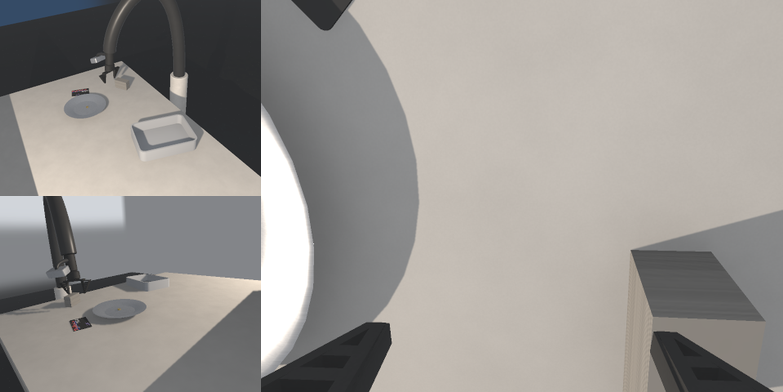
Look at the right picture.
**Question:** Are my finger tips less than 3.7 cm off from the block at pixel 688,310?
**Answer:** no

